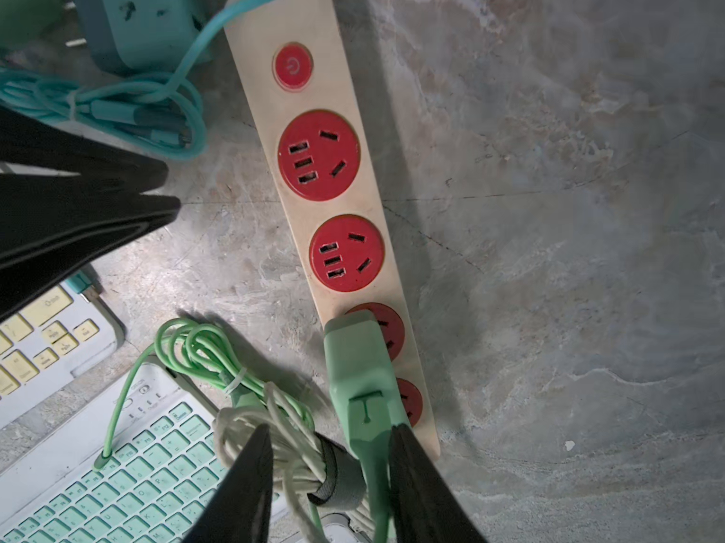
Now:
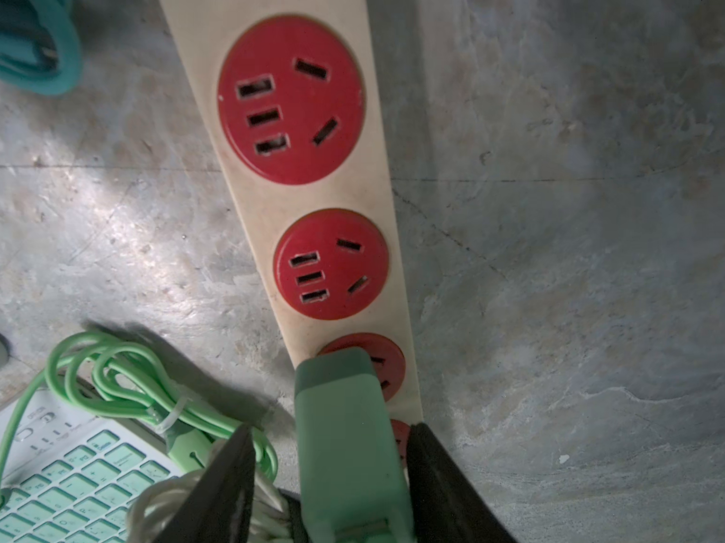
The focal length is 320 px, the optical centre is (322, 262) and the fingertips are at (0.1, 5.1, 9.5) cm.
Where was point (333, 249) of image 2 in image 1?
[346, 240]
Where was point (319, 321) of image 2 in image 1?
[340, 293]
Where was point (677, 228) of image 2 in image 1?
[610, 225]
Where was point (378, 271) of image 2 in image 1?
[377, 255]
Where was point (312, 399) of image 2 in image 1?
[335, 338]
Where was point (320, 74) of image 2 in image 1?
[334, 137]
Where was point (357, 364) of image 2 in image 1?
[365, 316]
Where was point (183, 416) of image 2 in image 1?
[244, 381]
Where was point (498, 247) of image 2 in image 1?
[470, 246]
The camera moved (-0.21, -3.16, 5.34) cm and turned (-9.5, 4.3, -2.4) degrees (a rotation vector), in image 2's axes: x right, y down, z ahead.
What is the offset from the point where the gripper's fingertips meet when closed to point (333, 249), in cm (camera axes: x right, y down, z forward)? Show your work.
Match in image 1: (346, 240)
Lens distortion: small
With the camera's turn undone = (346, 240) rotated by (9.5, -4.3, 2.4) degrees = (324, 186)
Parallax in y = 186 − 249 = -63 px
Pixels from centre = 186 − 262 = -76 px
Depth = (focal length × move down − pixels from centre × move ahead) ÷ parallax = (320 × (-3.16) − (-76) × 5.34) ÷ (-63) = (-1011.2 − (-405.84)) ÷ (-63) = -605.36 ÷ (-63) = 9.6 cm
Right of the camera = (x − centre x) × depth ÷ focal length = (333 − 322) × 9.6 ÷ 320 = 0.3 cm
Down from the camera = (y − centre y) × depth ÷ focal length = (249 − 262) × 9.6 ÷ 320 = -0.4 cm
From the fingertips = (right, down, depth) − fingertips = (0.3, -0.4, 9.6) − (0.1, 5.1, 9.5) = (0.2, -5.5, 0.1) cm
Between the fingers? no
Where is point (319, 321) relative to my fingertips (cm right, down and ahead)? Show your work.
Match in image 1: (340, 293)
Lens distortion: small
With the camera's turn undone = (340, 293) rotated by (9.5, -4.3, 2.4) degrees = (316, 240)
Parallax in y = 240 − 321 = -81 px
Pixels from centre = 240 − 262 = -22 px
Depth = (focal length × move down − pixels from centre × move ahead) ÷ parallax = (320 × (-3.16) − (-22) × 5.34) ÷ (-81) = (-1011.2 − (-117.48)) ÷ (-81) = -893.72 ÷ (-81) = 11.0 cm
Right of the camera = (x − centre x) × depth ÷ focal length = (319 − 322) × 11.0 ÷ 320 = -0.1 cm
Down from the camera = (y − centre y) × depth ÷ focal length = (321 − 262) × 11.0 ÷ 320 = 2.0 cm
From the fingertips = (right, down, depth) − fingertips = (-0.1, 2.0, 11.0) − (0.1, 5.1, 9.5) = (-0.2, -3.1, 1.5) cm
Between the fingers? no
